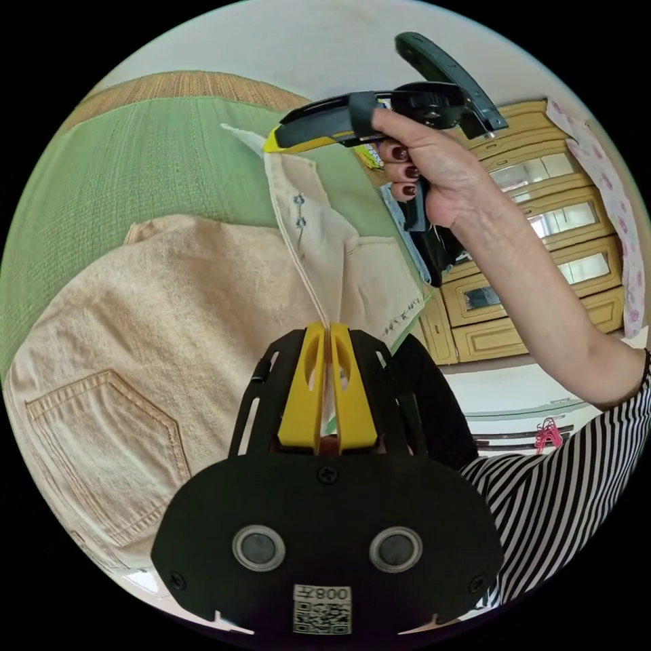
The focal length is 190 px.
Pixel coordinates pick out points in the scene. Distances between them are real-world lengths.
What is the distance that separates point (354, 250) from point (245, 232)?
23.7 centimetres

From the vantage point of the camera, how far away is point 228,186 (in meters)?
0.214

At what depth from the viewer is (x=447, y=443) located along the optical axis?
339 millimetres

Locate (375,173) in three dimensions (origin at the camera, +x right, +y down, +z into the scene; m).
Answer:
(0.198, -0.694, 0.653)

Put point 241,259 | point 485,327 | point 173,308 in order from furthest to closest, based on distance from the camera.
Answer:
point 485,327 > point 241,259 > point 173,308

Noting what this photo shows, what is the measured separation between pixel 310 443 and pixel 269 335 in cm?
17.6

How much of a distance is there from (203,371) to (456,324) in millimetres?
1776

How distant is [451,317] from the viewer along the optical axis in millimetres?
1452

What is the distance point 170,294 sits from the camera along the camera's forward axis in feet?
0.504

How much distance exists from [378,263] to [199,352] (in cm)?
42.3

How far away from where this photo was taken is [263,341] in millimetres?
215

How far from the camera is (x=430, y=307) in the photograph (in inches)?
60.79

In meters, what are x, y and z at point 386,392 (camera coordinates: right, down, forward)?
(0.024, 0.026, 0.078)

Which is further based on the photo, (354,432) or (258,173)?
(258,173)

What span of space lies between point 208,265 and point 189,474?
0.236 m

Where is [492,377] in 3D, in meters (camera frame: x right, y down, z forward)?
(1.452, 0.401, 1.315)

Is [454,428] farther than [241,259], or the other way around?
[454,428]

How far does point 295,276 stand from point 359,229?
0.905ft

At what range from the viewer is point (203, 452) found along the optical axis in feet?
0.520

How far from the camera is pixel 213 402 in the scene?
0.176m

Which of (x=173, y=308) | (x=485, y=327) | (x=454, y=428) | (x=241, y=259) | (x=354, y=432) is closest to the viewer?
(x=354, y=432)

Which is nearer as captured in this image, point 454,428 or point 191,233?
point 191,233

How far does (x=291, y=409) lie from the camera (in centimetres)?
7.2
